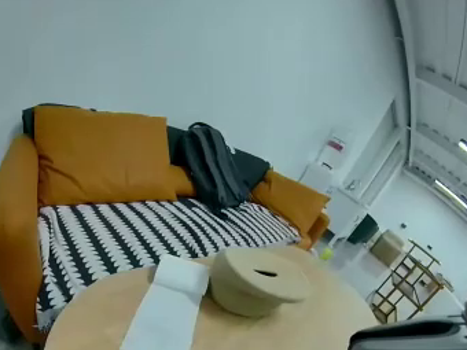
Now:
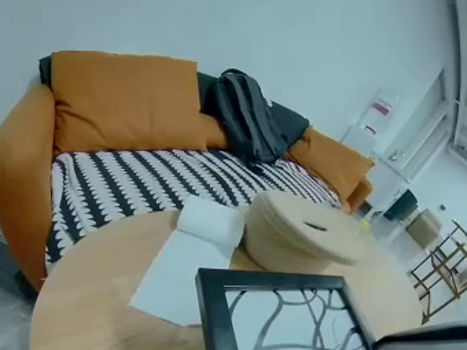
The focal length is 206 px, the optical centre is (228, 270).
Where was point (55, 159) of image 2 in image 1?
[40, 213]
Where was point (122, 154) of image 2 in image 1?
[101, 207]
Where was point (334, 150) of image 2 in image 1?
[292, 189]
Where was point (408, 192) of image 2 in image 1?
[368, 217]
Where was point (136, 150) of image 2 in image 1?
[113, 202]
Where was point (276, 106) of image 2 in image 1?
[239, 153]
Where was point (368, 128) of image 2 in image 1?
[325, 164]
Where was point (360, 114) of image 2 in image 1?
[317, 152]
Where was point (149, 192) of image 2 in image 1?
[126, 245]
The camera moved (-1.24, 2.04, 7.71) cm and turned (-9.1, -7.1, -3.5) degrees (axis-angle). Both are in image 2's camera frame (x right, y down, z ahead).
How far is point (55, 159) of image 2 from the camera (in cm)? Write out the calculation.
Match in image 1: (40, 213)
Lens distortion: too large to triangulate
Estimated depth ~ 41.0 cm
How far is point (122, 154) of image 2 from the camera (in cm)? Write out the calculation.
Match in image 1: (101, 207)
Lens distortion: too large to triangulate
Estimated depth ~ 54.3 cm
